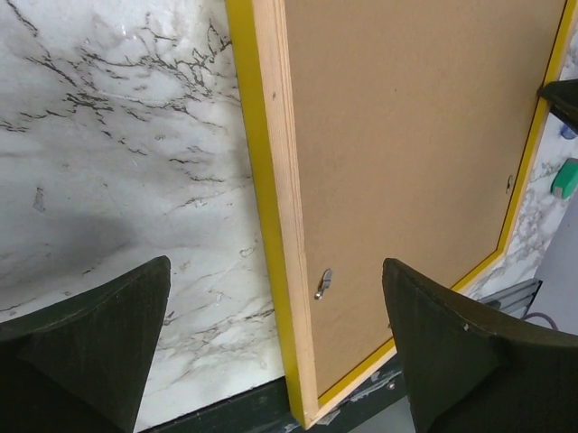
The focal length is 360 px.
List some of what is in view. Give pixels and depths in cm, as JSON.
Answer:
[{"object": "small clip", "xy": [324, 282], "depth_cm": 24.1}]

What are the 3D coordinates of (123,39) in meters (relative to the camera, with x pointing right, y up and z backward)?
(-0.061, 0.065, -0.126)

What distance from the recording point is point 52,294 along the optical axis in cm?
14.5

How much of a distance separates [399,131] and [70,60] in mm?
186

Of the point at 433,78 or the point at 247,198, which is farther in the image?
the point at 433,78

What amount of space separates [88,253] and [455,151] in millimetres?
274

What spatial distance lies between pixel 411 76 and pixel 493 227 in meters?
0.267

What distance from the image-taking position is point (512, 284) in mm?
616

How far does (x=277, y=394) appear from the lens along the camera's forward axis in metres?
0.282

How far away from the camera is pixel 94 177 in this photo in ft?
0.453

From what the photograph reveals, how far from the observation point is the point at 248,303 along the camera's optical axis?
0.724 feet

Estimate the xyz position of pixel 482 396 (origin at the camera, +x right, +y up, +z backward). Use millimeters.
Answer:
(39, -36, -71)

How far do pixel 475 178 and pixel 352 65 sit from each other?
21.0cm

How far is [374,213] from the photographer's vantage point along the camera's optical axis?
0.822ft

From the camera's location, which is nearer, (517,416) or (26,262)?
(517,416)

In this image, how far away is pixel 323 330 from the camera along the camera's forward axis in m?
0.261

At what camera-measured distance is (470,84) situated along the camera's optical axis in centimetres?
26.8

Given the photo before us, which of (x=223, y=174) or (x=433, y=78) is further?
(x=433, y=78)
